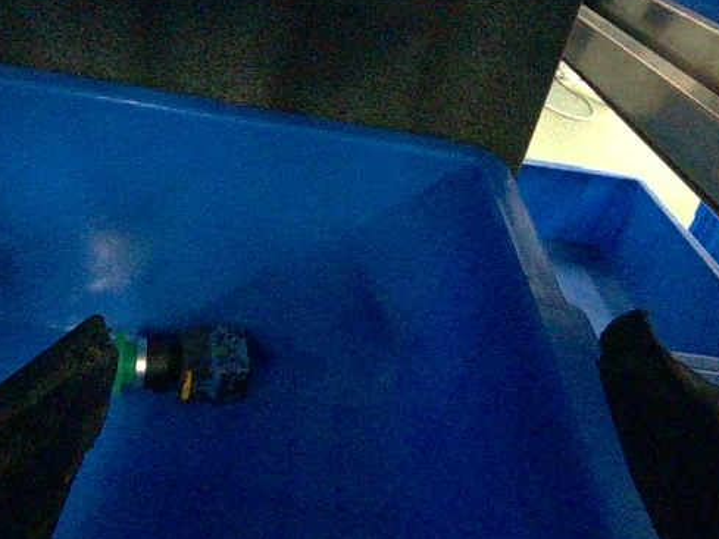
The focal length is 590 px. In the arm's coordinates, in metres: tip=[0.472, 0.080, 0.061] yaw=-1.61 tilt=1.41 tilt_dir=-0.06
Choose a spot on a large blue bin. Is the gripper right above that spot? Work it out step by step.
Large blue bin: pixel (5, 203)
Going straight down, the gripper lands: below the image
Error right in the image: about -0.157 m
Error up in the image: about 0.183 m
Image right, in the arm's axes = (cos(yaw), sin(yaw)) = (cos(-1.61), sin(-1.61)) = (-0.039, -0.999)
Image up, in the arm's axes = (-sin(yaw), cos(yaw)) = (0.999, -0.039)
Move = error right * image right + error up * image up = -0.157 * (-0.039, -0.999) + 0.183 * (0.999, -0.039) = (0.189, 0.150) m
Target = tip + move = (0.472, 0.080) + (0.189, 0.150) = (0.661, 0.230) m
Distance to move = sqrt(0.189^2 + 0.150^2) = 0.241 m
Lined up (within 0.02 m)? 0.241 >= 0.02, so no
